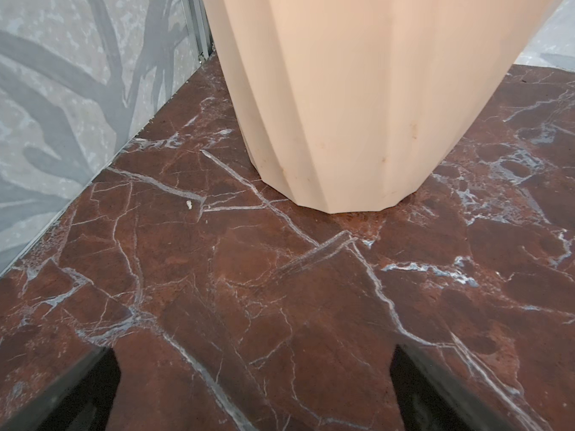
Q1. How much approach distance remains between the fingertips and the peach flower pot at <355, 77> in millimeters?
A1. 65 millimetres

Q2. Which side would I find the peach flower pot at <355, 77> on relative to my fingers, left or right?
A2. right

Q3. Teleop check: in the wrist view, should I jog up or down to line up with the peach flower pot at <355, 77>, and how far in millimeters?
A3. up 77 millimetres

